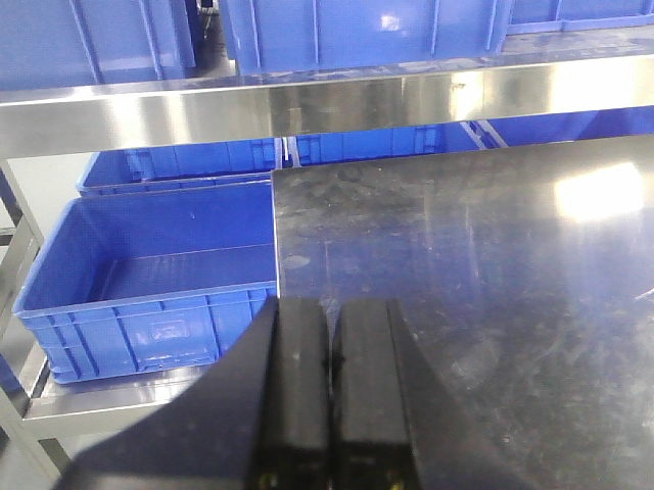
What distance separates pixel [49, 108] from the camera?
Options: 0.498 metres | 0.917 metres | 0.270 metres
0.498 metres
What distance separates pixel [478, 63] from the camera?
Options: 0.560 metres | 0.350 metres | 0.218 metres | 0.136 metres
0.560 metres
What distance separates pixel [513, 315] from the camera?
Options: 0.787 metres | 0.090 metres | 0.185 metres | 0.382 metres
0.382 metres
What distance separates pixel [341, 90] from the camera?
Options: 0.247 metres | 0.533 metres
0.533 metres
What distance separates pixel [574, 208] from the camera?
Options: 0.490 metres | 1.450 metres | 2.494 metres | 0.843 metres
0.490 metres
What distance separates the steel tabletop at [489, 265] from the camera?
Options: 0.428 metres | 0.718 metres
0.428 metres
